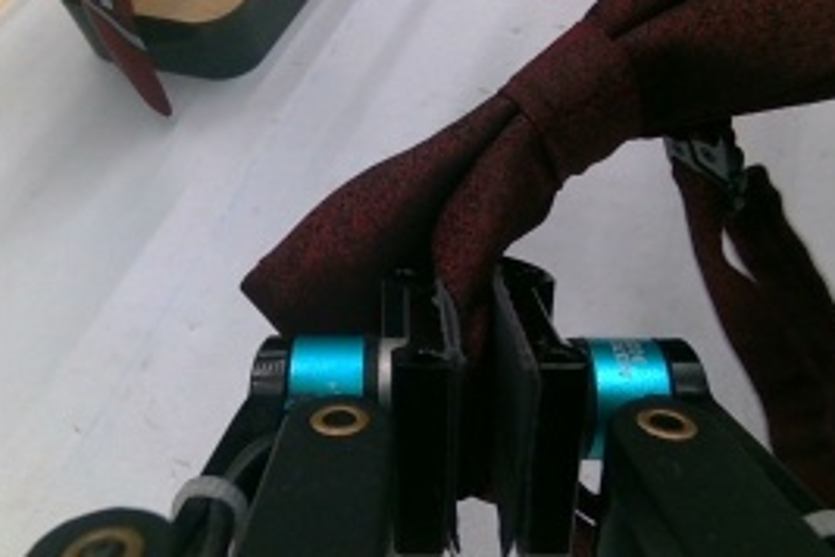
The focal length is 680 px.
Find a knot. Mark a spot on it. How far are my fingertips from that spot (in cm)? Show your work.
Where the fingertips would meet: pixel (452, 325), depth ≈ 11.4 cm
Knot: pixel (570, 89), depth ≈ 8.6 cm
Ahead = object depth − fingertip depth = 8.6 − 11.4 = -2.8 cm
Right of the fingertips ≈ 1.3 cm
Down from the fingertips ≈ -3.2 cm
Straight-line distance = √(ahead² + right² + down²) = √((-2.8)² + 1.3² + (-3.2)²) = 4.4 cm
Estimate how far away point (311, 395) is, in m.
0.08
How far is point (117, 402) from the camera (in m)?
0.22
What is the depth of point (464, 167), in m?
0.09
